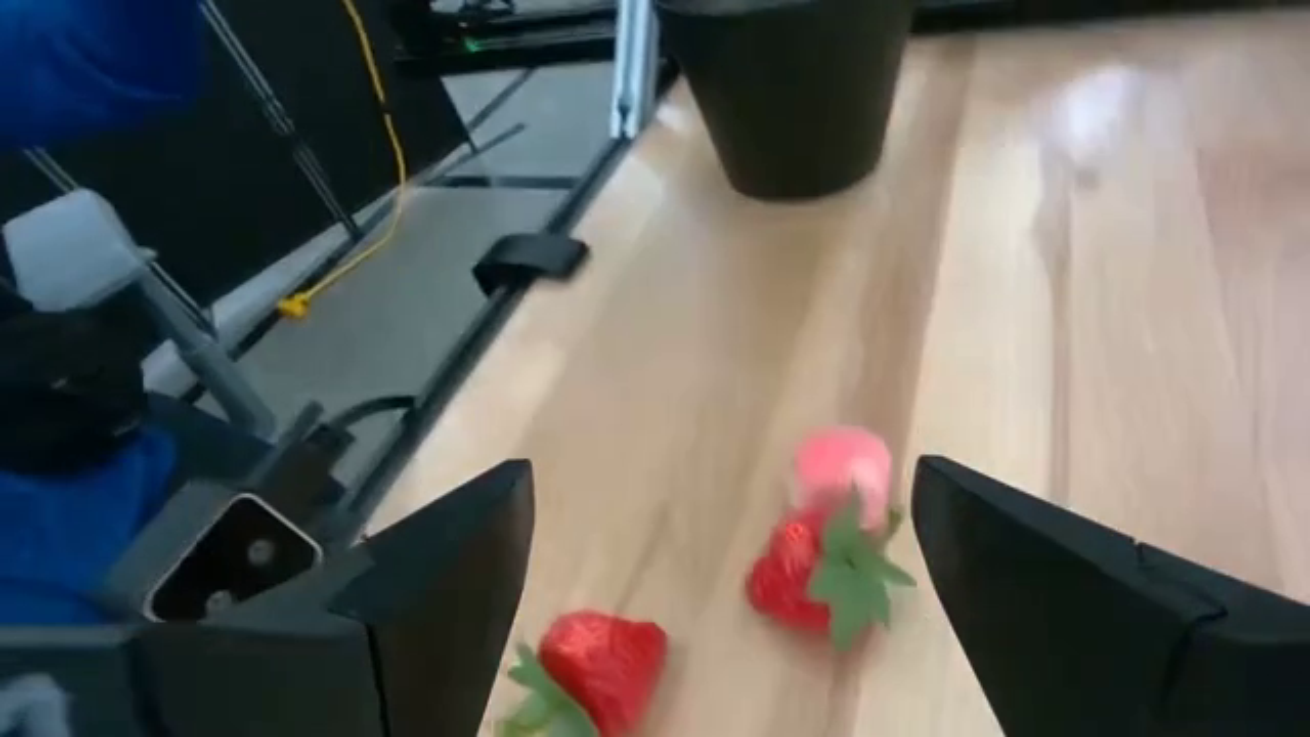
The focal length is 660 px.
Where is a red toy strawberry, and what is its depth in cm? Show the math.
Location: (588, 676)
Edges: (510, 673), (660, 673)
Size in the image = 660 - 510 = 150 px
Physical size ~ 4.0 cm
Depth = focal length * physical size / size in the image = 660 * 4.0 / 150 = 17.6 cm
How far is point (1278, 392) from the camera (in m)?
0.20
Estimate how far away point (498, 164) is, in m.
2.29
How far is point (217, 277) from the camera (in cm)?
203.2
